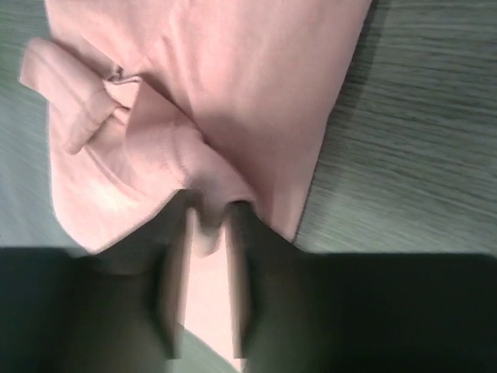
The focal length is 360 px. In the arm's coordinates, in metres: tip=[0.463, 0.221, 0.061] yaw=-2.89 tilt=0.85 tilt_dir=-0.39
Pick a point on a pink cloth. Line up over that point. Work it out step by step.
Pink cloth: at (190, 69)
Going straight down, the gripper lands at: (240, 179)
Offset right in the image ≈ -0.031 m
Offset up in the image ≈ 0.046 m
Image right, in the arm's axes = (cos(yaw), sin(yaw)) = (cos(-2.89), sin(-2.89)) = (-0.969, -0.249)
Image up, in the arm's axes = (-sin(yaw), cos(yaw)) = (0.249, -0.969)
Move = offset right * image right + offset up * image up = -0.031 * (-0.969, -0.249) + 0.046 * (0.249, -0.969) = (0.041, -0.037) m
Target = tip + move = (0.463, 0.221) + (0.041, -0.037) = (0.504, 0.184) m
Length of the move = sqrt(0.041^2 + (-0.037)^2) = 0.055 m
Already lined up (within 0.02 m)? 0.055 >= 0.02, so no
